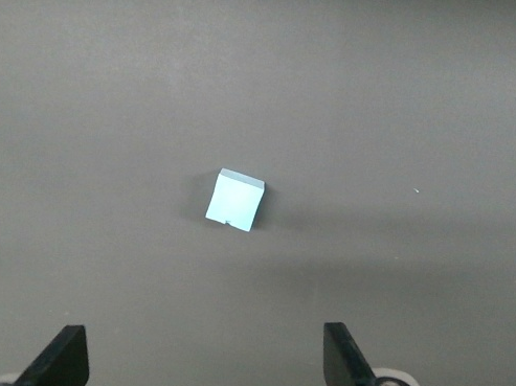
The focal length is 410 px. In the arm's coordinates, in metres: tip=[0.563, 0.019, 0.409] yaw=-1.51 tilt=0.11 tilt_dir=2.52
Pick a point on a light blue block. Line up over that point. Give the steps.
Light blue block: at (237, 195)
Going straight down, the gripper lands at: (244, 196)
Offset right in the image ≈ -0.009 m
Offset up in the image ≈ 0.003 m
Image right, in the arm's axes = (cos(yaw), sin(yaw)) = (cos(-1.51), sin(-1.51)) = (0.061, -0.998)
Image up, in the arm's axes = (-sin(yaw), cos(yaw)) = (0.998, 0.061)
Move = offset right × image right + offset up × image up = -0.009 × (0.061, -0.998) + 0.003 × (0.998, 0.061) = (0.002, 0.009) m
Target = tip + move = (0.563, 0.019) + (0.002, 0.009) = (0.565, 0.028) m
Length of the move = √(0.002² + 0.009²) = 0.009 m
Lined up to begin with (within 0.02 m)? 0.009 < 0.02, so yes
